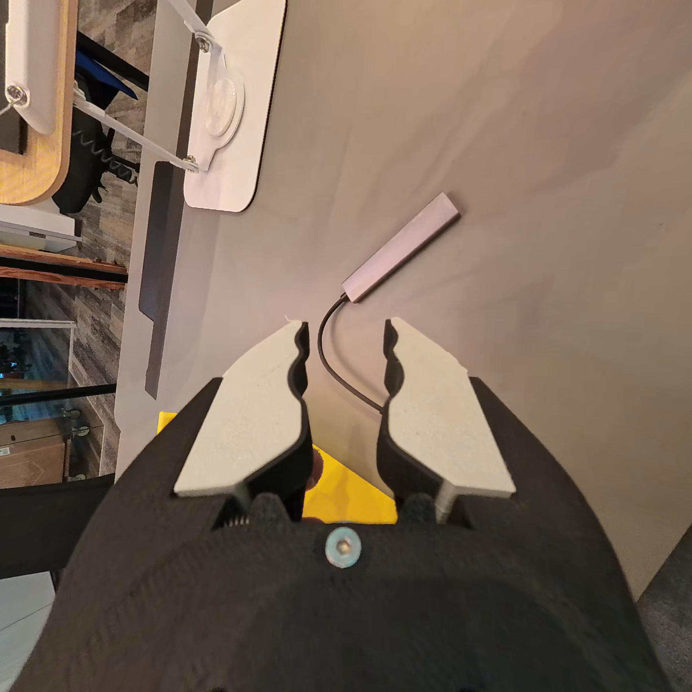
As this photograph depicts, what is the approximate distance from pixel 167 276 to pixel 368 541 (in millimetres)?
529

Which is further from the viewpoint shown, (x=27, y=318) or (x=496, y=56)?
(x=27, y=318)

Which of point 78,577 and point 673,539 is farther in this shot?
point 673,539

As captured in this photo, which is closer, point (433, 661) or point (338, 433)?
point (433, 661)

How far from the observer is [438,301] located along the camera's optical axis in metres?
0.215

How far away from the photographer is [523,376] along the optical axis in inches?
7.28

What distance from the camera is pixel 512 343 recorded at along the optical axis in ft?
0.616

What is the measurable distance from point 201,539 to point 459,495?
0.050m

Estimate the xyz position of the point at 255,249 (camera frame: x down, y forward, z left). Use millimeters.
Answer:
(-112, 337, 105)

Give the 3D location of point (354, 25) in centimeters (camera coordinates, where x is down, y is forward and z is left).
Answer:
(-27.6, 24.9, -0.8)

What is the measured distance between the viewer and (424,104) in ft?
0.711

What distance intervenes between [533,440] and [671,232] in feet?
0.525

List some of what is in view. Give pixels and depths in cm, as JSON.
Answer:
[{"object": "hub", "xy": [400, 248], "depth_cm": 22.4}, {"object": "table", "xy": [487, 112], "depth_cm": 19.2}, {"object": "yellow bin", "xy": [344, 490], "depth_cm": 23.1}]

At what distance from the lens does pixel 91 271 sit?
5.230 feet

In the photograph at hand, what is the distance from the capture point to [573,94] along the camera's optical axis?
166mm

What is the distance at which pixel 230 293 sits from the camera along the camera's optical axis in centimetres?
36.8

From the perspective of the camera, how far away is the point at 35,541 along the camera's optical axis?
843mm

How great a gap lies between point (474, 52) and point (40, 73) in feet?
1.005
